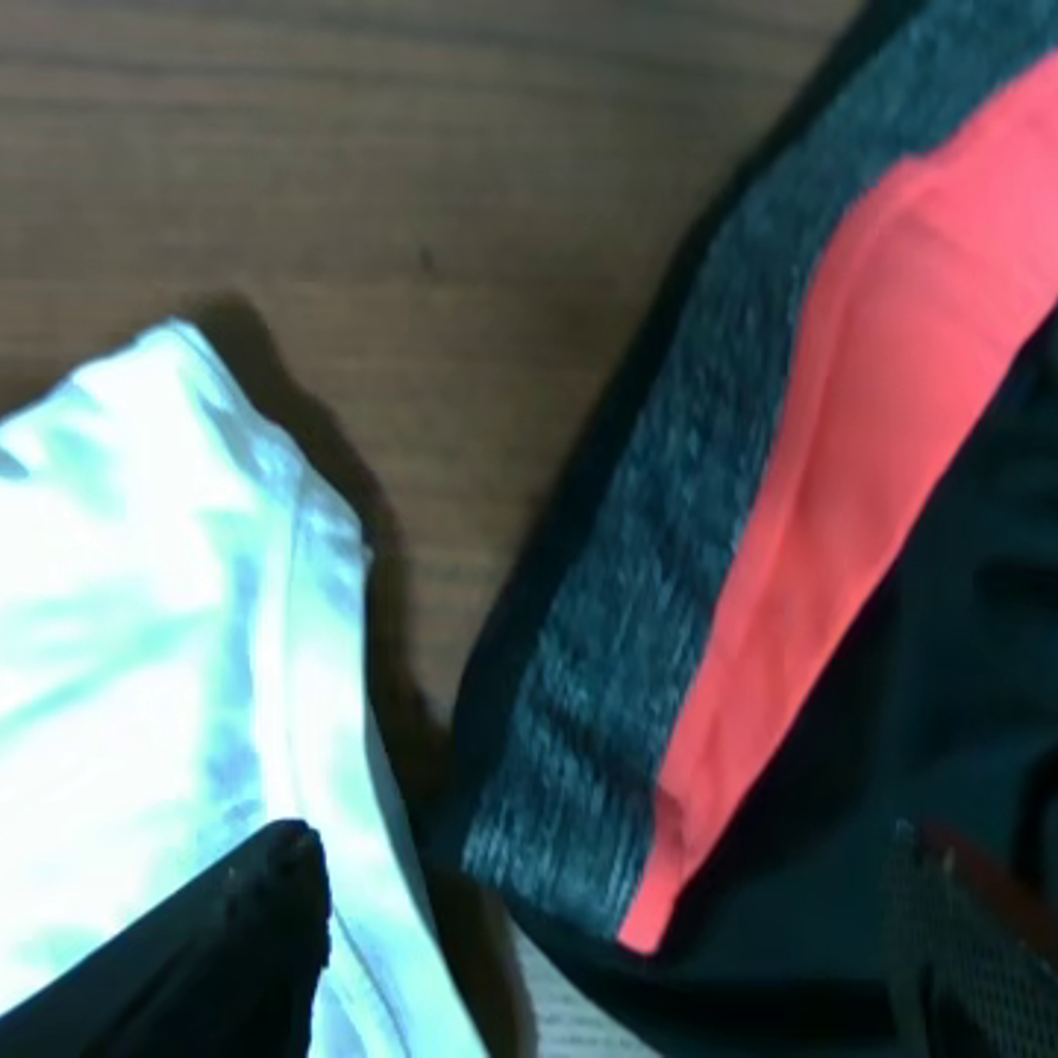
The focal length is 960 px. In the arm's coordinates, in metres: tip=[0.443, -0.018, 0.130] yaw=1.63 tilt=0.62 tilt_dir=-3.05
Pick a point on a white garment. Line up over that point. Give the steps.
White garment: pixel (13, 659)
Where the gripper would land: (608, 765)
Error right in the image ≈ -0.116 m
Error up in the image ≈ 0.021 m
Image right, in the arm's axes = (cos(yaw), sin(yaw)) = (cos(1.63), sin(1.63)) = (-0.059, 0.998)
Image up, in the arm's axes = (-sin(yaw), cos(yaw)) = (-0.998, -0.059)
Move = error right × image right + error up × image up = -0.116 × (-0.059, 0.998) + 0.021 × (-0.998, -0.059) = (-0.014, -0.117) m
Goal = tip + move = (0.443, -0.018) + (-0.014, -0.117) = (0.429, -0.135) m
Length of the move = √((-0.014)² + (-0.117)²) = 0.118 m
Lined up already (within 0.02 m)? 0.118 ≥ 0.02, so no
